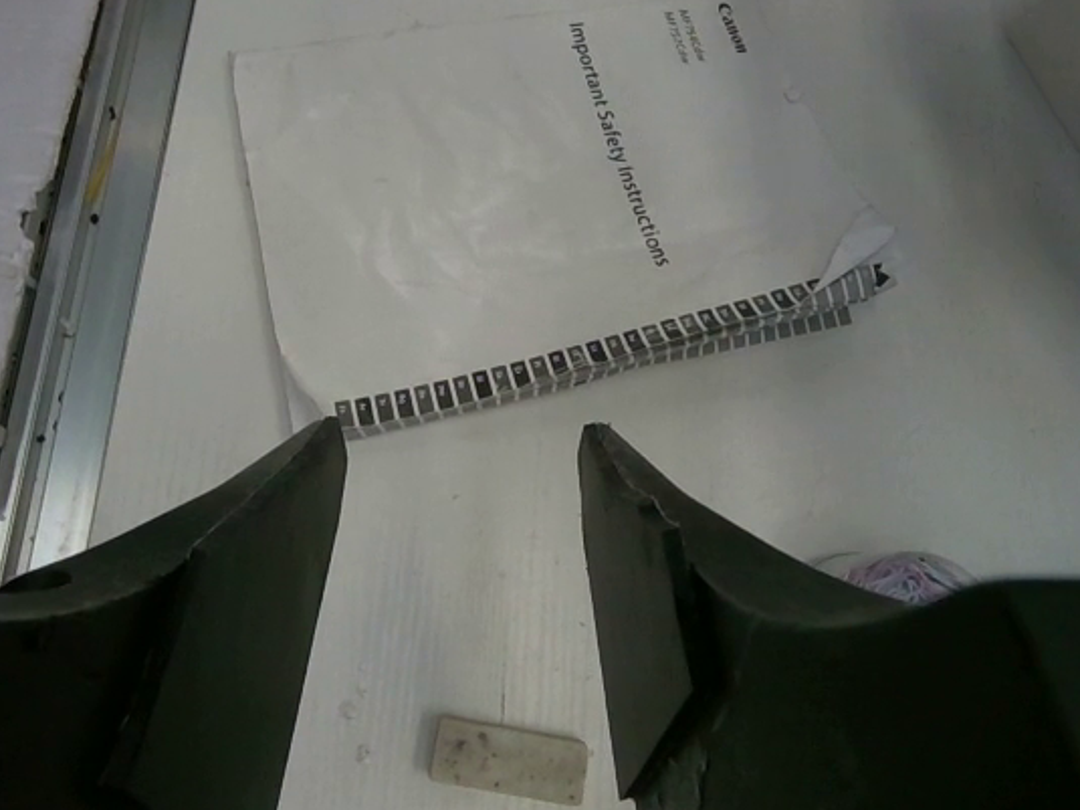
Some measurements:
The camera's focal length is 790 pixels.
[INFO] the eraser end-to-end length: 5.5 centimeters
[INFO] depth at the eraser: 27.5 centimeters
[INFO] the rail camera depth: 33.3 centimeters
